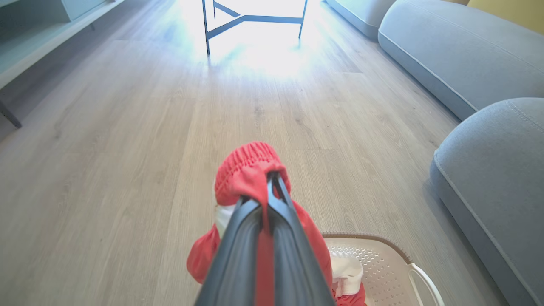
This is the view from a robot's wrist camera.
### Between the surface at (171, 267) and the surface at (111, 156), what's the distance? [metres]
About 0.428 metres.

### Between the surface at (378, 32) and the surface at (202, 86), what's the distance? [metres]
About 1.367 metres.

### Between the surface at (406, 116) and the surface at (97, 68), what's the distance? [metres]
About 1.513 metres.

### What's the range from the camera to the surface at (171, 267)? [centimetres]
Maybe 46.6 centimetres.

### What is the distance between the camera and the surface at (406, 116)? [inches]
I'd say 37.1 inches.

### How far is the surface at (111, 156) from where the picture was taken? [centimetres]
Looks like 66.4 centimetres.

